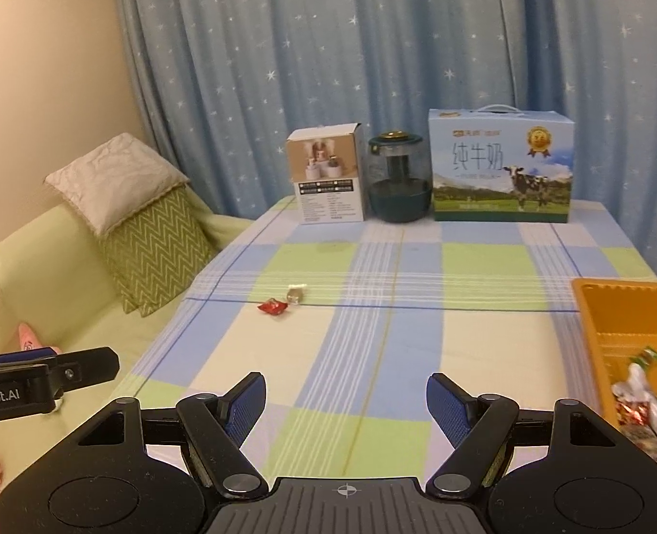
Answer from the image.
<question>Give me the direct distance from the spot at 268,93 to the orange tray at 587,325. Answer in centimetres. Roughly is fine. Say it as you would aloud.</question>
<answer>One hundred eight centimetres</answer>
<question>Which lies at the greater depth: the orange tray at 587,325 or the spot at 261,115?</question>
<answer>The spot at 261,115</answer>
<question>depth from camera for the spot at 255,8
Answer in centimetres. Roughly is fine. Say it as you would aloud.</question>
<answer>Ninety-two centimetres</answer>
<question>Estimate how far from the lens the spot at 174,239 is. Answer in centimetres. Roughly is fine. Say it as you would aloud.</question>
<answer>One hundred twenty-four centimetres</answer>
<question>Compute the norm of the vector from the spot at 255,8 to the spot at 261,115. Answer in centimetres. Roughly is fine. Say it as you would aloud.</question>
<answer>Thirty-eight centimetres</answer>
